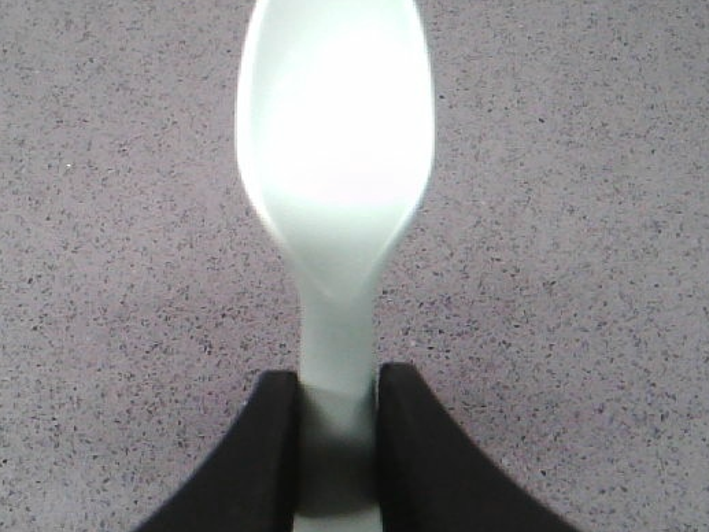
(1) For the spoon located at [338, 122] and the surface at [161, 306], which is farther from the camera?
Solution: My answer is the surface at [161, 306].
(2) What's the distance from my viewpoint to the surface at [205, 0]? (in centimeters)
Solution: Its depth is about 44.6 cm.
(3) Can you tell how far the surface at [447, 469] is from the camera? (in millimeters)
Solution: Close to 84 mm.
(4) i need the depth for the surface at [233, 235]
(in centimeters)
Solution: 39.5 cm, roughly.
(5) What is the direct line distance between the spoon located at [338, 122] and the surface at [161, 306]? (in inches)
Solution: They're about 11.6 in apart.
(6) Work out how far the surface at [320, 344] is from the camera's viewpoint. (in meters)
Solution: Close to 0.111 m.
